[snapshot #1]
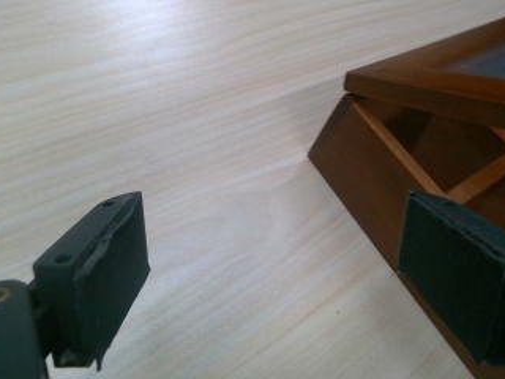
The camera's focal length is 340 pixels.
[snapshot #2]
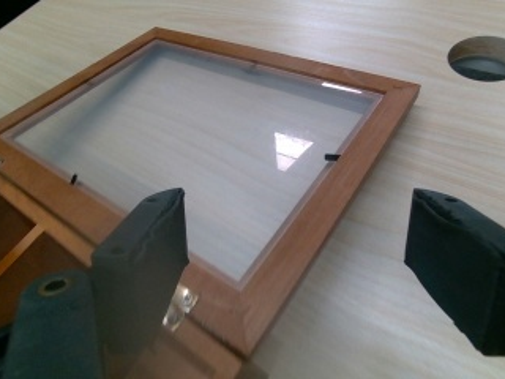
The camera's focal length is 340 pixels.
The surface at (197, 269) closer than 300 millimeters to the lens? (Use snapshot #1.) yes
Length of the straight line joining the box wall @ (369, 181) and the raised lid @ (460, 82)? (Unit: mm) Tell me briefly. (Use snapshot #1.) Straight line: 56 millimeters.
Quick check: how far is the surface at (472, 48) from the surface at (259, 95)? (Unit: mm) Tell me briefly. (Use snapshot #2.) Roughly 165 millimeters.
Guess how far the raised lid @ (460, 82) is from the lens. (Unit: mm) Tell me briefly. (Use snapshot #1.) Close to 142 millimeters.
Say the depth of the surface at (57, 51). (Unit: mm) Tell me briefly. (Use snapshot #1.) 207 millimeters or so.
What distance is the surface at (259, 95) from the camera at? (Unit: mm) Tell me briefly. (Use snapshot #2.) Roughly 272 millimeters from the viewpoint.
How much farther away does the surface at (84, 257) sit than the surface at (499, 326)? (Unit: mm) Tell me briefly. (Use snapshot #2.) About 98 millimeters.
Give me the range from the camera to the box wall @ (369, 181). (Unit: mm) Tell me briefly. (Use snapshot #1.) 171 millimeters.
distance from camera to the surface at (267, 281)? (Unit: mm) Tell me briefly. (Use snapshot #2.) 147 millimeters.
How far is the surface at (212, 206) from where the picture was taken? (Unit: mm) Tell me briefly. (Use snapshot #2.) 226 millimeters, roughly.
